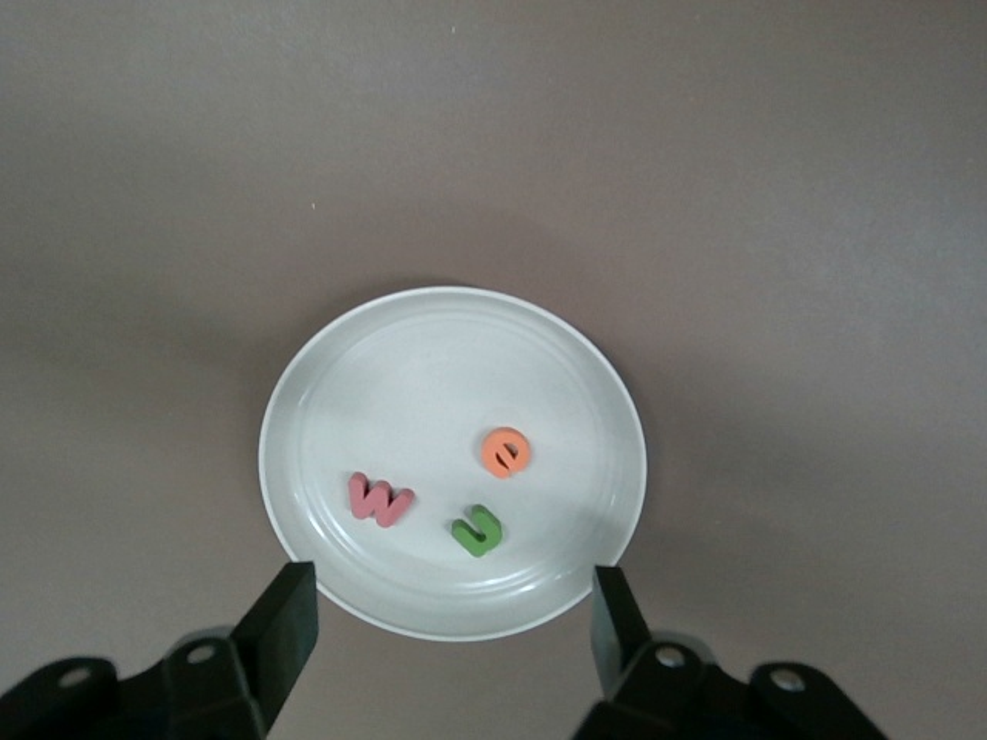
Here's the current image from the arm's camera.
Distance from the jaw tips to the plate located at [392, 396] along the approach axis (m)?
0.157

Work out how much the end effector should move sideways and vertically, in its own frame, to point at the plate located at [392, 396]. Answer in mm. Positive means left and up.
[+43, +29]

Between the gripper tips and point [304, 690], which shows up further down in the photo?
point [304, 690]

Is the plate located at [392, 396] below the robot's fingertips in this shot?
no

